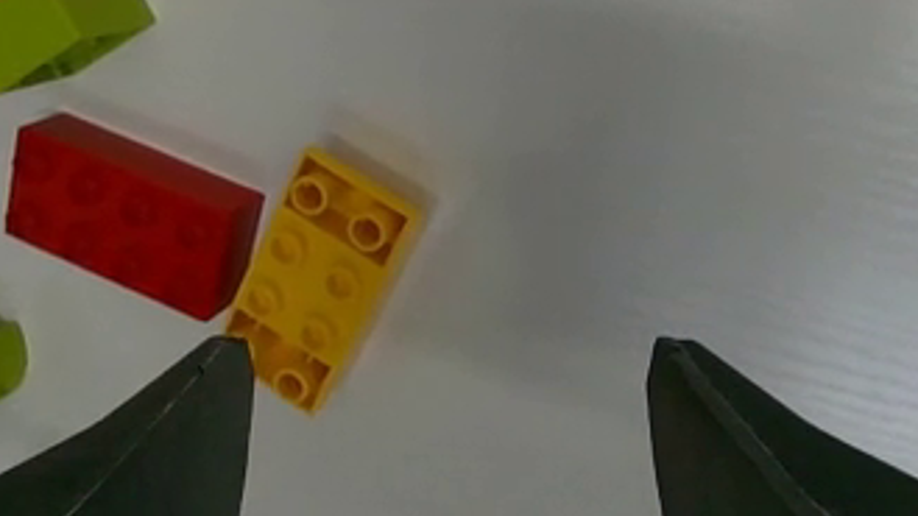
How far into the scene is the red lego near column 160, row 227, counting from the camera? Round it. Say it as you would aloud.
twenty-seven centimetres
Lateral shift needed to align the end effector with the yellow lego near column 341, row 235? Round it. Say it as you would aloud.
left three centimetres
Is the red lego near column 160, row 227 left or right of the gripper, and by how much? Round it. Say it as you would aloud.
left seven centimetres
